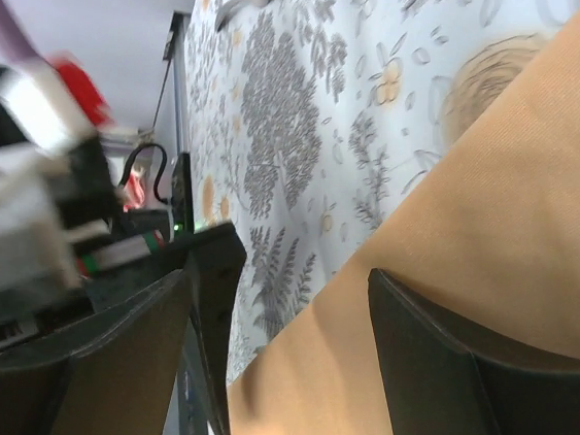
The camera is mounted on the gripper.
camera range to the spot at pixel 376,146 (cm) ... 16
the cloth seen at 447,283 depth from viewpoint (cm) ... 12
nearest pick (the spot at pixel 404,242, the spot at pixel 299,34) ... spot at pixel 404,242
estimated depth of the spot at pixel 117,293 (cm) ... 15
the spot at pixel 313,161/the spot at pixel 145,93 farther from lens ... spot at pixel 145,93
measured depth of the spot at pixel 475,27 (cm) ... 12
